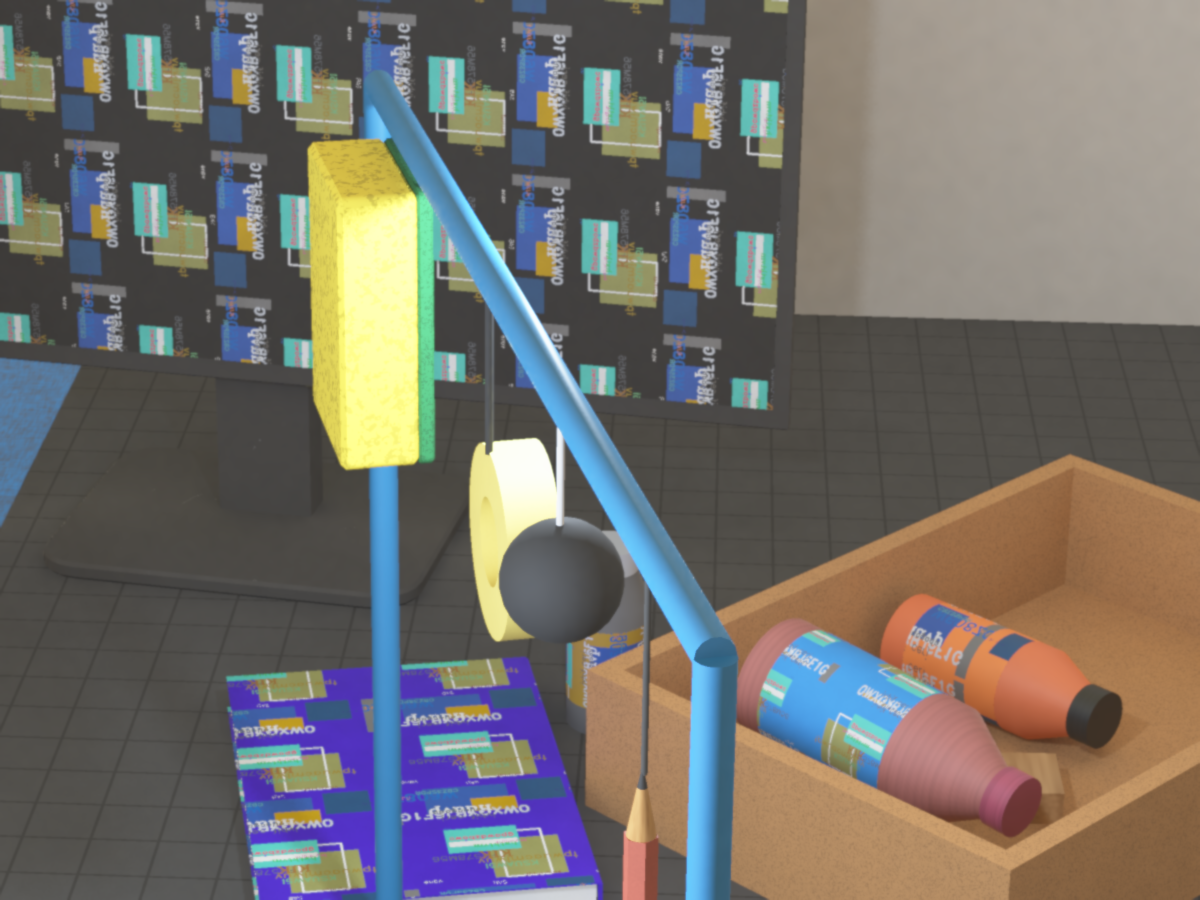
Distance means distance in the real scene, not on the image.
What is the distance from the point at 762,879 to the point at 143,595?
1.488 feet

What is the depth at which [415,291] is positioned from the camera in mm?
1221

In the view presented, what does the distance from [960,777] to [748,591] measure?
1.152 ft

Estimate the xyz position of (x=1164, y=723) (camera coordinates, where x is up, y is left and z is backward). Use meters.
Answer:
(-0.141, -0.292, -1.700)

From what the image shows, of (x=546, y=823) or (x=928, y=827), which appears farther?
(x=546, y=823)

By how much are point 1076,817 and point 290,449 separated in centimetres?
59.8

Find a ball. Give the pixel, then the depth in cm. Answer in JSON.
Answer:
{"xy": [561, 580], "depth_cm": 101.6}

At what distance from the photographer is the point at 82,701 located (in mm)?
1712

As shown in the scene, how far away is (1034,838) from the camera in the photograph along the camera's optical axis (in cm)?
144.8

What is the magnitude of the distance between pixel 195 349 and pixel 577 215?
241mm

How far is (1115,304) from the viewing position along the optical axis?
2227 millimetres

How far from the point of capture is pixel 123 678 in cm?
173.6

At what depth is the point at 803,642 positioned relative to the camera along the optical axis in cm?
157.0

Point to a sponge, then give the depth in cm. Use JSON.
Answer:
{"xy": [371, 303], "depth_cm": 121.8}

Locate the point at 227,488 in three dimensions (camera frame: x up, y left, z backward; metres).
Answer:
(-0.022, 0.216, -1.906)

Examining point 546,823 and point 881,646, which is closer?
point 546,823

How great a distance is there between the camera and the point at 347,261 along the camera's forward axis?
1209 mm

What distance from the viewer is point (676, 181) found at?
1766 millimetres
